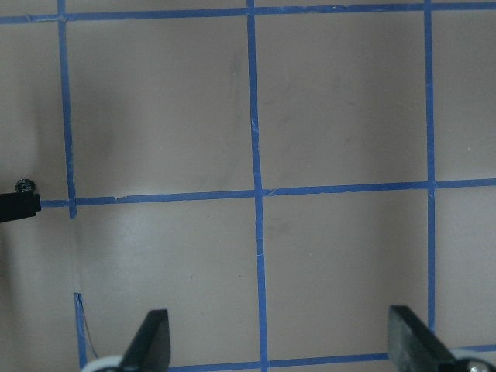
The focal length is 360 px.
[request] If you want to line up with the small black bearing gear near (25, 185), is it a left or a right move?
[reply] left
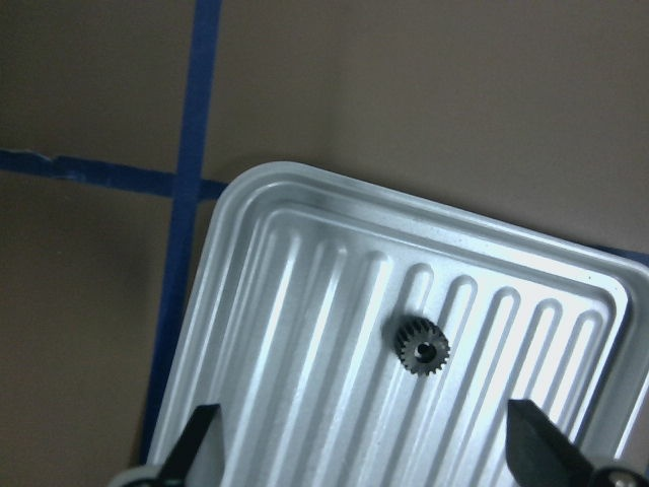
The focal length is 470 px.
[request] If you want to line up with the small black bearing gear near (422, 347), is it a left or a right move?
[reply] right
